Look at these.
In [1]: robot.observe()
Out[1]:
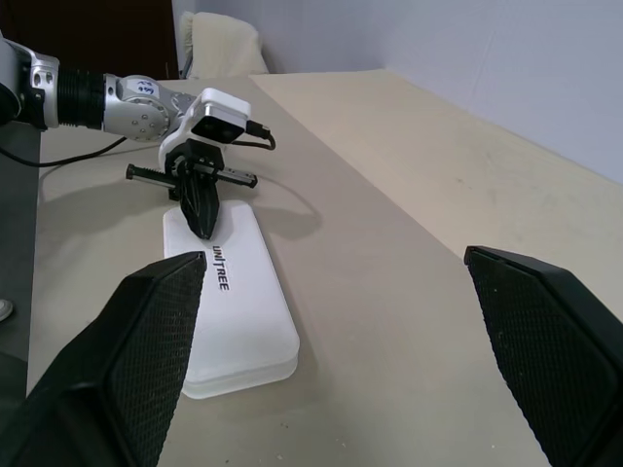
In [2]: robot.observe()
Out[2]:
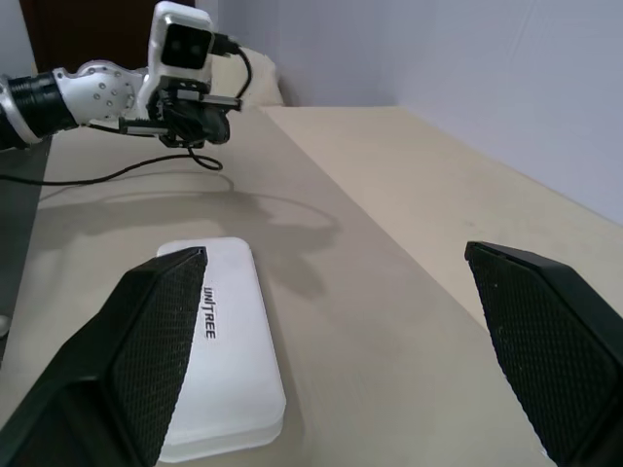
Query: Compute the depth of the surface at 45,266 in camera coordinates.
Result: Looks like 34.0 cm.
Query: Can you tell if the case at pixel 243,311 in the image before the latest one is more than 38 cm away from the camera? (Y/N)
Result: N
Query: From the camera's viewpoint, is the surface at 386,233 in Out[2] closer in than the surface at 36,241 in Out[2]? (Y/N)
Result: N
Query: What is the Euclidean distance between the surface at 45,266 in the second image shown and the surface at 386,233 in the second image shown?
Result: 35.3 cm
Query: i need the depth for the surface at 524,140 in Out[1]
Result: I'd estimate 68.4 cm.
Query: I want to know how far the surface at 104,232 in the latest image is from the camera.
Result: It's 38.9 cm away.
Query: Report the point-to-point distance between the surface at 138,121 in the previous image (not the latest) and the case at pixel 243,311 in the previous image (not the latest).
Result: Just about 22.1 cm.
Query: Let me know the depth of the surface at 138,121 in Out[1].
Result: I'd estimate 37.3 cm.
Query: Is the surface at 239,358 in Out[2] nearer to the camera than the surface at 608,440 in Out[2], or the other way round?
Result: The surface at 608,440 in Out[2], by the look of it.
